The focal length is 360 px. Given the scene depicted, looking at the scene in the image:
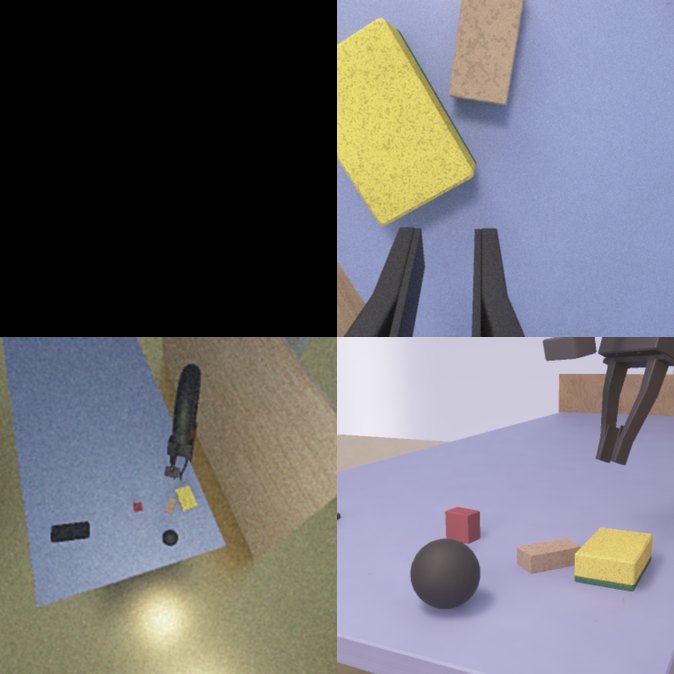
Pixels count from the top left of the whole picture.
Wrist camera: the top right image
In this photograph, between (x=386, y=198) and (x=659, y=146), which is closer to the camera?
(x=386, y=198)

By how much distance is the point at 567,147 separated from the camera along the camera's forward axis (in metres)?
0.231

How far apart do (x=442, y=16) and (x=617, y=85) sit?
11.5cm

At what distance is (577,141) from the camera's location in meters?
0.231

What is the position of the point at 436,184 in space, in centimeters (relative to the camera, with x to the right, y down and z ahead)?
(-3.9, 0.9, 20.0)

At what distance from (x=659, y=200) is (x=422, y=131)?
0.157 metres

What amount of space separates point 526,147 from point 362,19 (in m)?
0.128

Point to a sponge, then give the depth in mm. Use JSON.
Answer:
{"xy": [383, 121], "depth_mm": 193}

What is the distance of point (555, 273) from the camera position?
247 mm

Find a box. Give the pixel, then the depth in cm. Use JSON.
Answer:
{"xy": [485, 50], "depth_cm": 19.7}

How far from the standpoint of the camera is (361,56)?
0.610 ft

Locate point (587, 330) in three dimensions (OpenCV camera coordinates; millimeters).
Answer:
(57, 113, 256)

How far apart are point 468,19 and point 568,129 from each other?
89 mm

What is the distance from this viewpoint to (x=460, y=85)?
20.0 cm

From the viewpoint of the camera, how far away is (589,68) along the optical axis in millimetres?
222

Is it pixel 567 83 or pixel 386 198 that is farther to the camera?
pixel 567 83

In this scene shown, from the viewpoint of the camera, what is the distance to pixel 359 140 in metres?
0.194

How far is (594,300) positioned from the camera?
0.252 m
